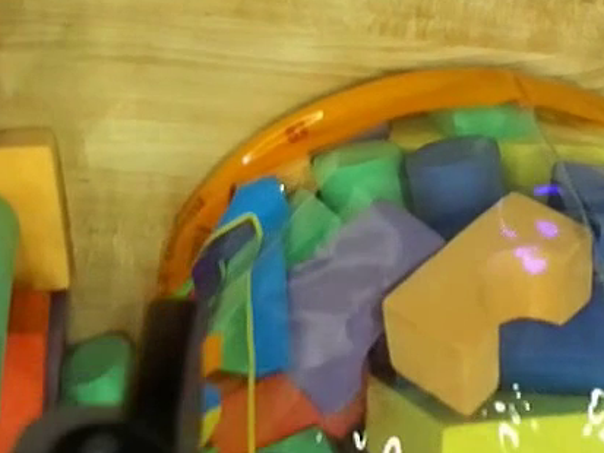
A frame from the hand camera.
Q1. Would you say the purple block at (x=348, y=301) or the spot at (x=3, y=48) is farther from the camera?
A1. the spot at (x=3, y=48)

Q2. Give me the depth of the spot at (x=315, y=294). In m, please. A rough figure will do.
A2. 0.40 metres

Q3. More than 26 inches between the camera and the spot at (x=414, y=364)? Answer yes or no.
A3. no

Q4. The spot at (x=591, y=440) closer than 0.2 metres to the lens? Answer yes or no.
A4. no

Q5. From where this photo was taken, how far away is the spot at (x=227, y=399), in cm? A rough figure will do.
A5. 44 centimetres

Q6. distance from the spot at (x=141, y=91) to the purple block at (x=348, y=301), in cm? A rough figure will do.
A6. 15 centimetres

